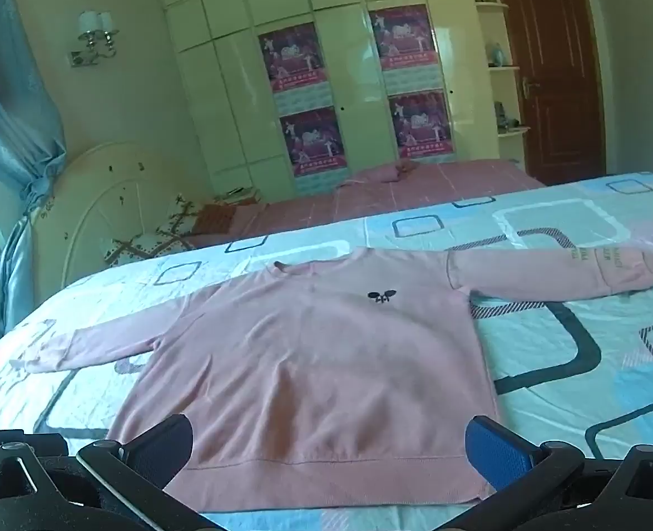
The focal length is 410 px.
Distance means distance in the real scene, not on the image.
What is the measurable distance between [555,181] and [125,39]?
133.56 inches

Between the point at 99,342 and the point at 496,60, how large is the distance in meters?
3.15

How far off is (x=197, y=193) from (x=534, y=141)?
2667 mm

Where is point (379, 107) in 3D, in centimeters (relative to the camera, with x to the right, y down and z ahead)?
(34.8, -107.0, 265.4)

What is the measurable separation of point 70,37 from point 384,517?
85.26 inches

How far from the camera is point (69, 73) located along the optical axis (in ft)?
4.88

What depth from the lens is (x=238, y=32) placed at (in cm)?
247.1

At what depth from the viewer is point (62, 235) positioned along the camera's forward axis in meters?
1.35

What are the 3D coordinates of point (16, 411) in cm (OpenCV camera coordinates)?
(-53.7, 23.0, 53.6)

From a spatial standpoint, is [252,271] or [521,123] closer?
[252,271]

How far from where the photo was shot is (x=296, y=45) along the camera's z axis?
250.7cm

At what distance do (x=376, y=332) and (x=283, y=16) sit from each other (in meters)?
2.59

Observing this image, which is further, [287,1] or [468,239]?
[287,1]

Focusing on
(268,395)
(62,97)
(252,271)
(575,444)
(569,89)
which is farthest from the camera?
(569,89)

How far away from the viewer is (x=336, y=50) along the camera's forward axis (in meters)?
2.51

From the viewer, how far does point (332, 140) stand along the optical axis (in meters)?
2.78

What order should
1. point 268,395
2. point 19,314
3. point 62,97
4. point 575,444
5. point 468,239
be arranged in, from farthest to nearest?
point 62,97, point 19,314, point 468,239, point 268,395, point 575,444

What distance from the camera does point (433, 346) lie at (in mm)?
487

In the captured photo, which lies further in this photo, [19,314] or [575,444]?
[19,314]

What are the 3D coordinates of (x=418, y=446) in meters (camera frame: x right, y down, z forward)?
(0.086, 0.166, 0.355)

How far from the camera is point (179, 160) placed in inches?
98.17

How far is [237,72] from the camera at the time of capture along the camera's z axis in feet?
8.53

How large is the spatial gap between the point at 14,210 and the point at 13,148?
0.23 m
